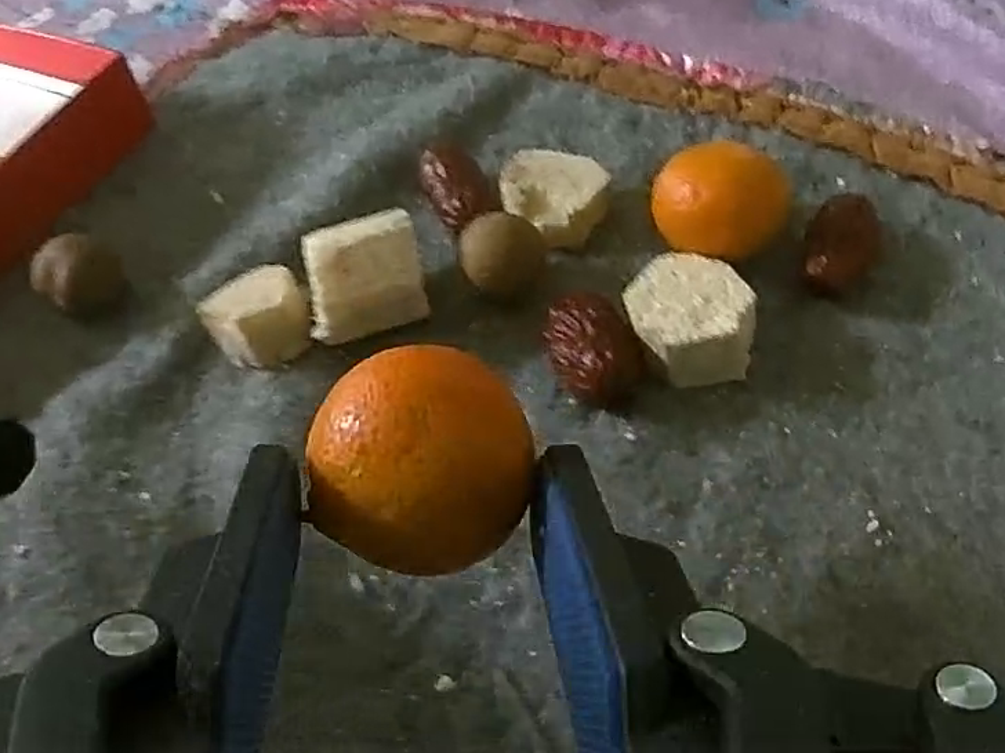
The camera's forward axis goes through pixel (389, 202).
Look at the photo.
Q: quick one: x, y, z of the beige fruit chunk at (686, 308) from the camera in inches? axes x right, y down, z forward.
A: (2.5, 0.4, 7.1)
